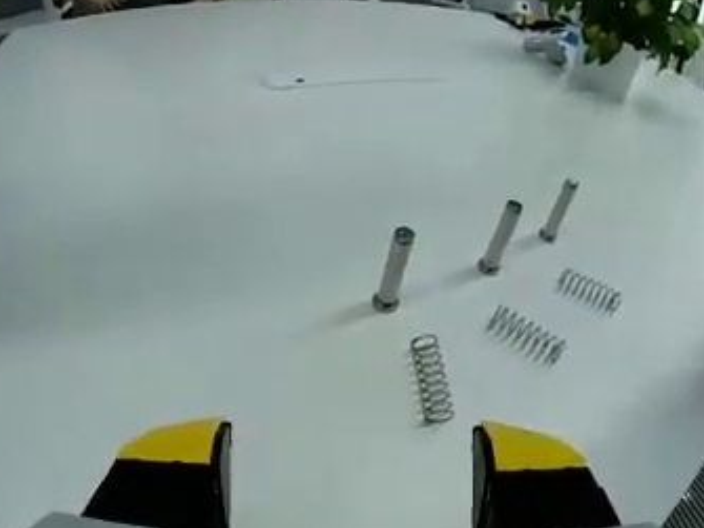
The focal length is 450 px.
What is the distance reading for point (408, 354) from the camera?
254mm

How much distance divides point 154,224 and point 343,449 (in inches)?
8.30

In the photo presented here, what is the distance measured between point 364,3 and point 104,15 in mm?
689

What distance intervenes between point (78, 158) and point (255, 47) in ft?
1.31

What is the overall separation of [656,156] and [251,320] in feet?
2.14

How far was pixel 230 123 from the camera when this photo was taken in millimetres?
436

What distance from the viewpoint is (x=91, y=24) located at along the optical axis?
2.370 feet

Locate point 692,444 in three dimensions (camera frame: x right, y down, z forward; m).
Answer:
(0.224, 0.127, 0.213)

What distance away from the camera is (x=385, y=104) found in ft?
1.72

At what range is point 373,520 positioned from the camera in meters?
0.18

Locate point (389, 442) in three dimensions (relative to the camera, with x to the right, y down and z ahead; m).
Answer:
(0.019, 0.091, 0.212)

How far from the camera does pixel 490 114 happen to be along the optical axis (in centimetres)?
55.6

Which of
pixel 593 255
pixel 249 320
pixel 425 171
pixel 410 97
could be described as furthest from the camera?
pixel 410 97

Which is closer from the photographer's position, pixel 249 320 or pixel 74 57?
pixel 249 320

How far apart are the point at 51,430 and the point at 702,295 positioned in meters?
0.52

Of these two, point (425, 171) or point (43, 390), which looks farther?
point (425, 171)

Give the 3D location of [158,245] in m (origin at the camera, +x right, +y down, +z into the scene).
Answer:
(-0.136, -0.011, 0.291)

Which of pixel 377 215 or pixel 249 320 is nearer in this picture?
pixel 249 320

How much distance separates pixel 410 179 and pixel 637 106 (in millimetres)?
730

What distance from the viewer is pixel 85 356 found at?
0.710 feet

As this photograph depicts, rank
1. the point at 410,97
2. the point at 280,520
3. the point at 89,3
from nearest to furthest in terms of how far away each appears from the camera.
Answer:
the point at 280,520
the point at 410,97
the point at 89,3

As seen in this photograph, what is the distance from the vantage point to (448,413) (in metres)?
0.23

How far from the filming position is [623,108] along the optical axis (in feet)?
2.42
